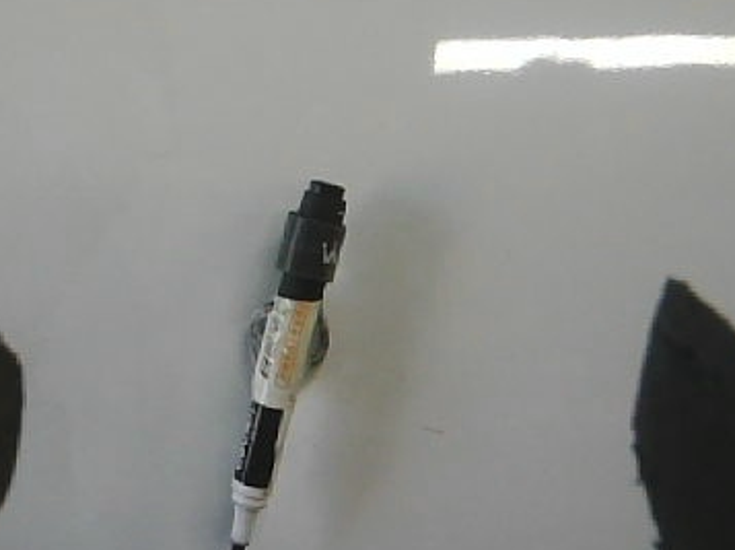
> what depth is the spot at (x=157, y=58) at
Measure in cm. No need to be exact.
37 cm.
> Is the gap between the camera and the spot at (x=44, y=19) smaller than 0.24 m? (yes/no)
No
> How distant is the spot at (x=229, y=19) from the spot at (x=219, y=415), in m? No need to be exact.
I get 0.15 m.
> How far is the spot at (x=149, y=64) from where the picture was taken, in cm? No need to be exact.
The camera is 37 cm from the spot at (x=149, y=64).
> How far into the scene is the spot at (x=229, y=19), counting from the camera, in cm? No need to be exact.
Maybe 37 cm.
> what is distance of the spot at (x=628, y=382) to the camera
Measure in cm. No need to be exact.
38 cm, roughly.
